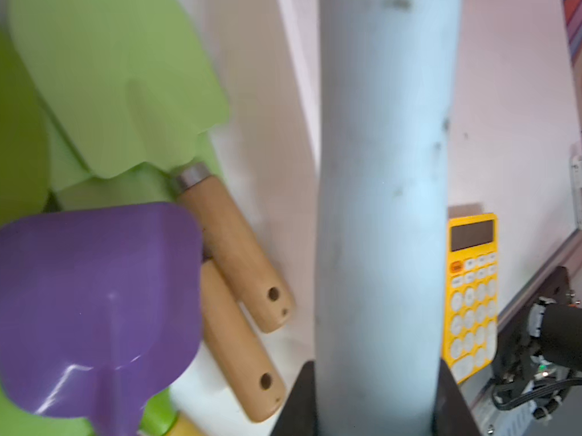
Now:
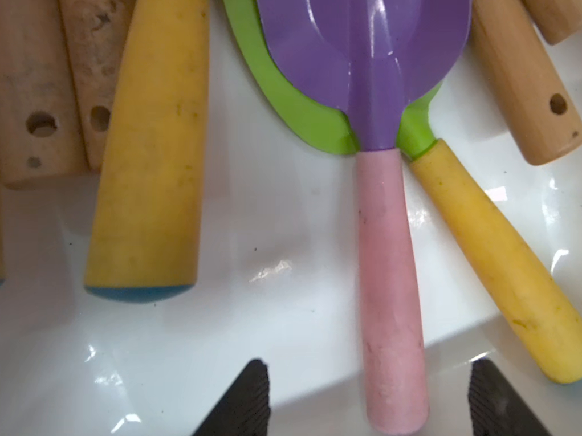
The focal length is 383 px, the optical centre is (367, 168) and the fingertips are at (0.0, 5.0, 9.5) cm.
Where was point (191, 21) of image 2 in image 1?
out of view
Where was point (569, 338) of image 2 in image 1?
out of view
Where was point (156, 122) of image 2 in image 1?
out of view
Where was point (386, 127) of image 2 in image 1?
[127, 429]
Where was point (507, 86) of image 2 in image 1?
[230, 371]
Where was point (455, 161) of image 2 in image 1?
[192, 433]
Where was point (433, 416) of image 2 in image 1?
out of view
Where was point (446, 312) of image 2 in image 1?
out of view
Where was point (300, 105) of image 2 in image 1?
[38, 429]
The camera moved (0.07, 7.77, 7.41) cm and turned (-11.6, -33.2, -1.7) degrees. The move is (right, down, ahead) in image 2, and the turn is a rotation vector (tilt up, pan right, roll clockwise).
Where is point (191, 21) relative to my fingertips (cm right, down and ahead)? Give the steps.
In image 1: out of view, so can't triangulate
Estimated depth ≈ 11.0 cm
Right of the camera ≈ -5.1 cm
Down from the camera ≈ -4.0 cm
From the fingertips = (right, down, depth) − fingertips = (-5.1, -4.0, 11.0) − (0.0, 5.0, 9.5) = (-5.1, -9.0, 1.5) cm
Between the fingers? no
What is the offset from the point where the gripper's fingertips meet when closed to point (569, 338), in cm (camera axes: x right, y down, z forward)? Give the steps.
In image 1: out of view, so can't triangulate
Estimated depth ≈ 14.0 cm
Right of the camera ≈ 7.4 cm
Down from the camera ≈ 5.8 cm
From the fingertips = (right, down, depth) − fingertips = (7.4, 5.8, 14.0) − (0.0, 5.0, 9.5) = (7.4, 0.8, 4.5) cm
Between the fingers? no
